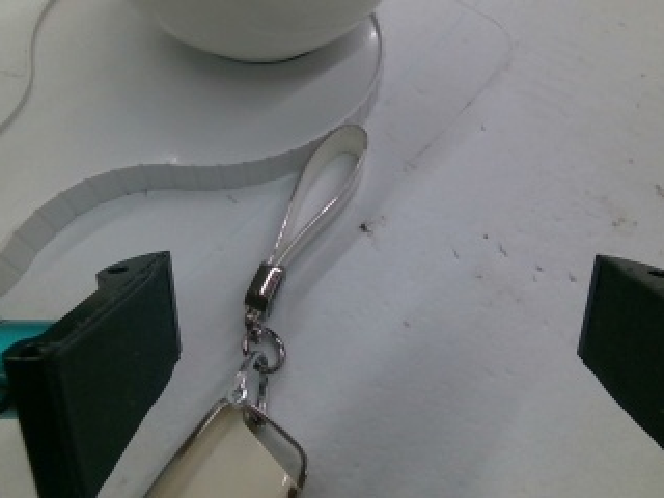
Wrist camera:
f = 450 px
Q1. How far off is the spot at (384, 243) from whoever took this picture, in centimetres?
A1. Approx. 18.9 cm.

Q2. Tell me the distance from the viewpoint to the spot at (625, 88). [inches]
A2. Approx. 9.7 in.

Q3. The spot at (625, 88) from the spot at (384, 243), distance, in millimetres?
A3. Approx. 175 mm.

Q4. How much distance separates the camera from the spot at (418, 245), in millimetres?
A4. Approx. 190 mm.

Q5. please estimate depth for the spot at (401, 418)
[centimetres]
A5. Approx. 15.6 cm.

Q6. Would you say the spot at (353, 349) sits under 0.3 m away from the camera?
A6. Yes.

